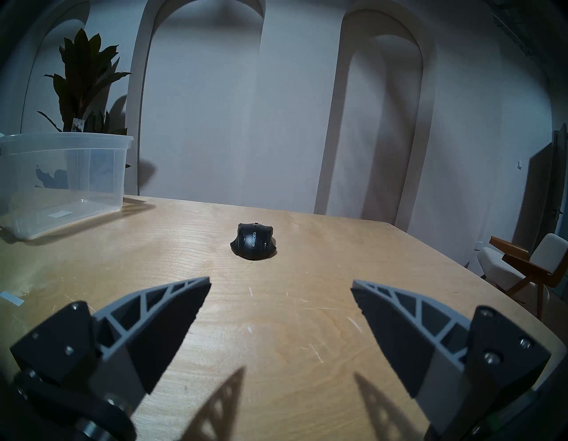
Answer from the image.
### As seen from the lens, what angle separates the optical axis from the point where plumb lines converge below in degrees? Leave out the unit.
74

